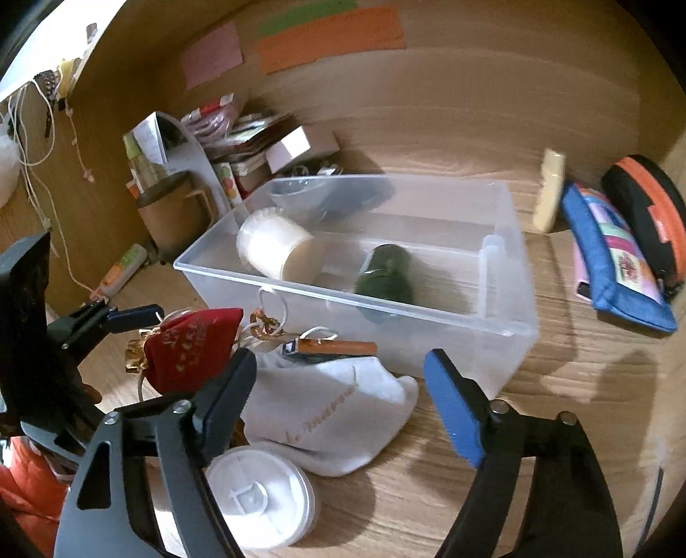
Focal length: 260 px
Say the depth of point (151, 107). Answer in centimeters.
Measured from the camera, point (151, 107) is 33.4 cm away.

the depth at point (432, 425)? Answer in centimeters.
From the viewpoint of this photo, point (432, 425) is 14.0 cm away.

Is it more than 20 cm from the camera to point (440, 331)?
No.

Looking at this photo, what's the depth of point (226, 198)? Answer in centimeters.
The depth of point (226, 198) is 32.4 cm.

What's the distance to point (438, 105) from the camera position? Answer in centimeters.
Measured from the camera, point (438, 105) is 24.5 cm away.

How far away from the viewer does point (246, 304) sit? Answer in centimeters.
The estimated depth of point (246, 304) from the camera is 18.7 cm.

